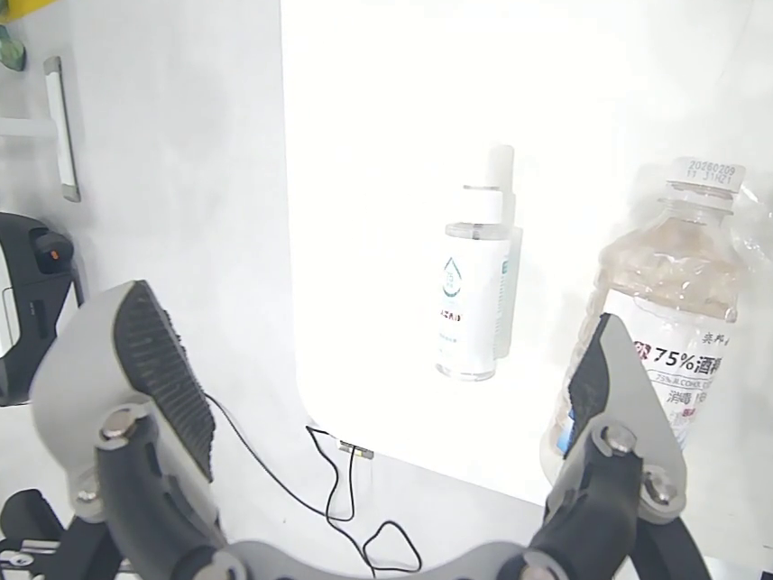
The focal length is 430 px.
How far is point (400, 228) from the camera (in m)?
0.30
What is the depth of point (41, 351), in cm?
153.0
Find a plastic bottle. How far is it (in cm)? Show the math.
Location: (477, 243)
Opposite edges: (464, 379), (483, 166)
Size in the image = sqrt((483 - 464)^2 + (379 - 166)^2) = 214 px
Actual size ≈ 13.0 cm
Depth = focal length * actual size / size in the image = 430 * 13.0 / 214 = 26.1 cm
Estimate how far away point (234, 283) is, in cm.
125.3
